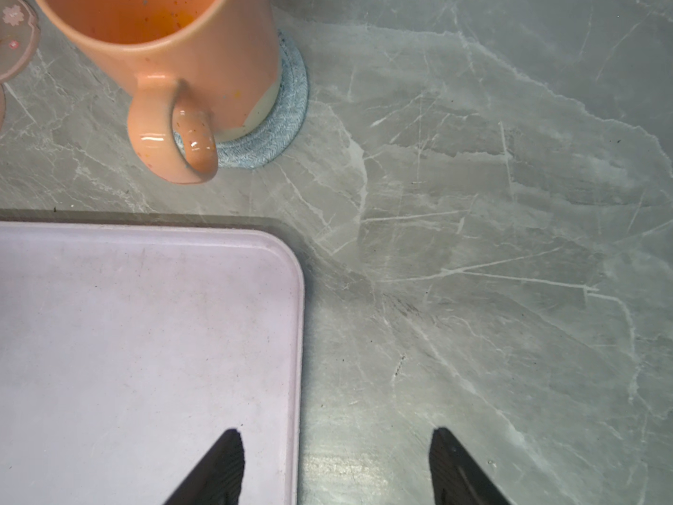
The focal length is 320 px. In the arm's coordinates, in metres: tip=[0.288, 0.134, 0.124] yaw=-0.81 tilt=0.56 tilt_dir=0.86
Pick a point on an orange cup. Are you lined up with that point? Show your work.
Orange cup: at (183, 45)
Going straight down, the gripper lands at: (343, 363)
Offset right in the image ≈ -0.058 m
Offset up in the image ≈ 0.132 m
Image right, in the arm's axes = (cos(yaw), sin(yaw)) = (cos(-0.81), sin(-0.81)) = (0.689, -0.724)
Image up, in the arm's axes = (-sin(yaw), cos(yaw)) = (0.724, 0.689)
Move = offset right × image right + offset up × image up = -0.058 × (0.689, -0.724) + 0.132 × (0.724, 0.689) = (0.056, 0.133) m
Target = tip + move = (0.288, 0.134) + (0.056, 0.133) = (0.344, 0.267) m
Distance to move = √(0.056² + 0.133²) = 0.144 m
Lined up (within 0.02 m)? 0.144 ≥ 0.02, so no
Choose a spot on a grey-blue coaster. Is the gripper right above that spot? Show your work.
Grey-blue coaster: at (247, 152)
Going straight down, the gripper lands at: (343, 363)
Offset right in the image ≈ -0.063 m
Offset up in the image ≈ 0.130 m
Image right, in the arm's axes = (cos(yaw), sin(yaw)) = (cos(-0.81), sin(-0.81)) = (0.689, -0.724)
Image up, in the arm's axes = (-sin(yaw), cos(yaw)) = (0.724, 0.689)
Move = offset right × image right + offset up × image up = -0.063 × (0.689, -0.724) + 0.130 × (0.724, 0.689) = (0.051, 0.135) m
Target = tip + move = (0.288, 0.134) + (0.051, 0.135) = (0.339, 0.269) m
Distance to move = √(0.051² + 0.135²) = 0.144 m
Lined up (within 0.02 m)? 0.144 ≥ 0.02, so no
